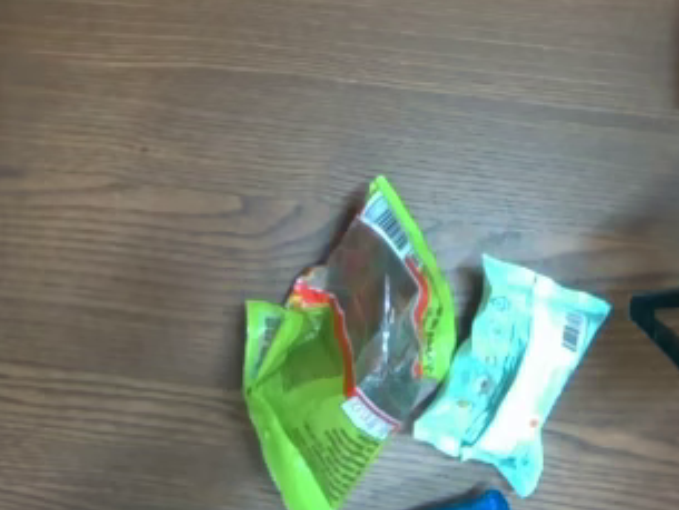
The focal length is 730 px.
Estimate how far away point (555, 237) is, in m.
0.488
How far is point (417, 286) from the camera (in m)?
0.418
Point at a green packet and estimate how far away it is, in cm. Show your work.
Location: (352, 346)
Edges: (259, 437), (438, 267)
Span in pixels = √((438 - 259)² + (437 - 267)²) = 247 px
Real span ≈ 14.5 cm
Distance = focal length · real span / span in pixels = 730 · 14.5 / 247 = 42.9 cm
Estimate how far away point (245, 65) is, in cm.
50.7
